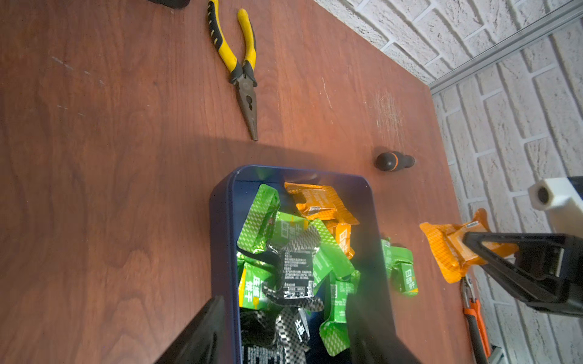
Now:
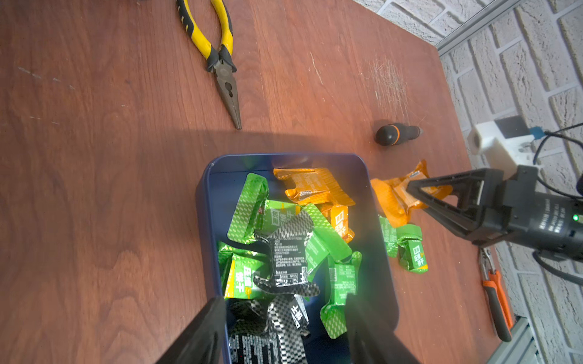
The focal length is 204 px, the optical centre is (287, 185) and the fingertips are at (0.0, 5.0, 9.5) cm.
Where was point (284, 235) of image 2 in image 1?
[296, 248]
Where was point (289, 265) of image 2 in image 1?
[297, 278]
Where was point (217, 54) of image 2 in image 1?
[241, 68]
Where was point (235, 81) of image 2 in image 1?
[255, 95]
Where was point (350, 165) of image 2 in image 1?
[356, 186]
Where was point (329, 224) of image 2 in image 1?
[334, 240]
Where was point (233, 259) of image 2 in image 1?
[245, 267]
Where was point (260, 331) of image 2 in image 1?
[267, 343]
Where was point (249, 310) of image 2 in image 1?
[254, 321]
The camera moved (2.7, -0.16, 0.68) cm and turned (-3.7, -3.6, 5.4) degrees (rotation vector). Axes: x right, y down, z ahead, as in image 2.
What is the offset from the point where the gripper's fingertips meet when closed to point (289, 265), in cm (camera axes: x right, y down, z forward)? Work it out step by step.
Match in image 1: (297, 278)
Lens distortion: small
Corrected for the turn = (297, 278) rotated by (3.7, 3.6, -5.4) degrees = (317, 261)
Disparity in x = 317 - 289 = 28 px
Pixels from centre = 317 - 287 = 30 px
Depth = (focal length * move right - pixels from centre * move ahead) / disparity = (204 * 2.7 - 30 * 0.68) / 28 = (550.8 - 20.4) / 28 = 530.4 / 28 = 18.9 cm
Right of the camera ≈ 0.2 cm
Down from the camera ≈ 7.0 cm
Offset = (right, down, depth) - fingertips = (0.2, 7.0, 18.9) - (0.0, 5.0, 9.5) = (0.2, 2.0, 9.4) cm
Is that point where the fingertips would close? no
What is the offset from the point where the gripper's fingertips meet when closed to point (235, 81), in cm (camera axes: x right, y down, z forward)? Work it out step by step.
Match in image 1: (255, 95)
Lens distortion: small
Corrected for the turn = (255, 95) rotated by (3.7, 3.6, -5.4) degrees = (258, 83)
Disparity in x = 258 - 235 = 23 px
Pixels from centre = 258 - 287 = -29 px
Depth = (focal length * move right - pixels from centre * move ahead) / disparity = (204 * 2.7 - (-29) * 0.68) / 23 = (550.8 - (-19.72)) / 23 = 570.52 / 23 = 24.8 cm
Right of the camera ≈ -6.4 cm
Down from the camera ≈ -11.9 cm
Offset = (right, down, depth) - fingertips = (-6.4, -11.9, 24.8) - (0.0, 5.0, 9.5) = (-6.4, -16.9, 15.3) cm
Is that point where the fingertips would close? no
